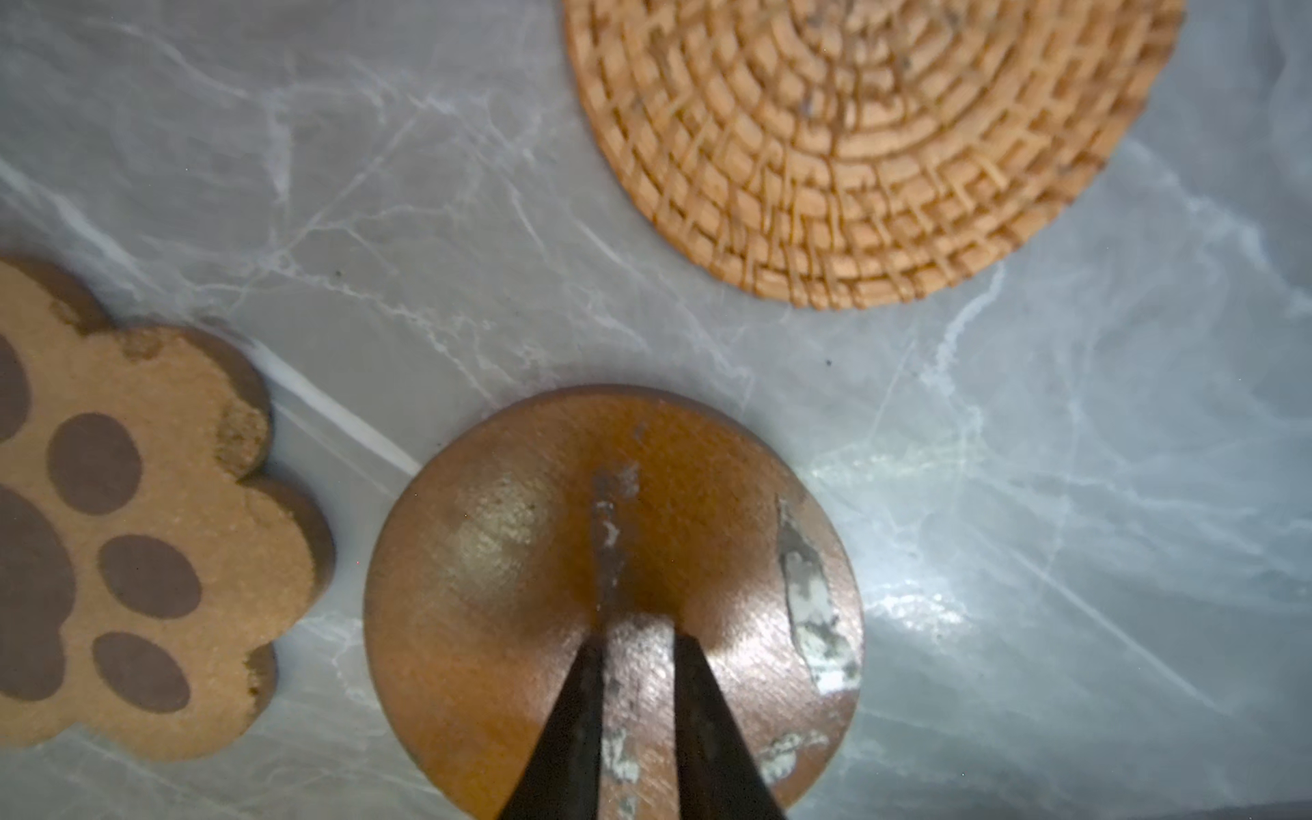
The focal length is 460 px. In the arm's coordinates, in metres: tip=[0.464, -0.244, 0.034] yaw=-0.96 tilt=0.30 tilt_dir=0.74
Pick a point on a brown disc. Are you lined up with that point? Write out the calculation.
Brown disc: pixel (610, 540)
Where the gripper would land: (636, 649)
Offset right in the image: about -0.006 m
Offset up in the image: about 0.023 m
Image right, in the arm's axes = (cos(yaw), sin(yaw)) = (cos(-0.96), sin(-0.96)) = (0.574, -0.819)
Image up, in the arm's axes = (-sin(yaw), cos(yaw)) = (0.819, 0.574)
Move = offset right * image right + offset up * image up = -0.006 * (0.574, -0.819) + 0.023 * (0.819, 0.574) = (0.015, 0.018) m
Target = tip + move = (0.464, -0.244) + (0.015, 0.018) = (0.479, -0.226) m
Distance to move = sqrt(0.015^2 + 0.018^2) = 0.023 m
Lined up (within 0.02 m)? 0.023 >= 0.02, so no
